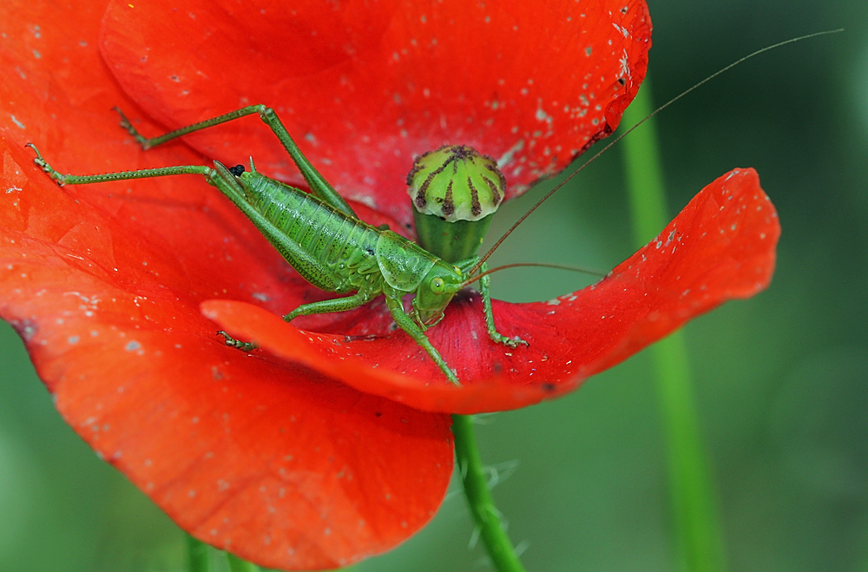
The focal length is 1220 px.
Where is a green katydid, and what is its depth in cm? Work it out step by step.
Position in the image: (368, 243)
Endpoints: (40, 164), (836, 30)
Apparent size = √((836 − 40)² + (164 − 30)²) = 807 px
Physical size ≈ 7.1 cm
Depth = focal length × physical size ÷ apparent size = 1220 × 7.1 ÷ 807 = 10.7 cm
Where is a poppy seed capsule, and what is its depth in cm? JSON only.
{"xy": [454, 200], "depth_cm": 10.1}
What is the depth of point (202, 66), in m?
0.10
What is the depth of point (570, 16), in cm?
10.2
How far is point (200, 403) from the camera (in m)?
0.08
